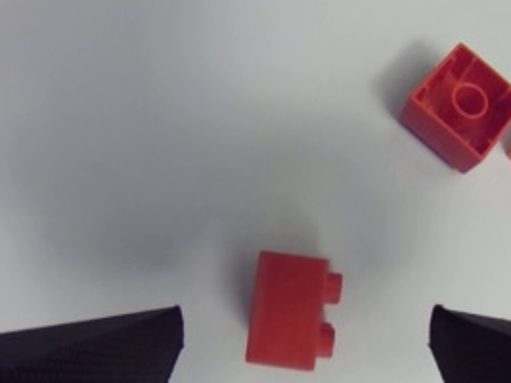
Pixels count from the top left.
**Estimate the actual length of the red brick at column 289, row 309.
1: 5.4cm
2: 3.2cm**
2

**the red brick at column 289, row 309 how wide**
2.0cm

**distance from camera to the red brick at column 289, row 309?
1: 5.6cm
2: 2.7cm
3: 11.5cm**
3

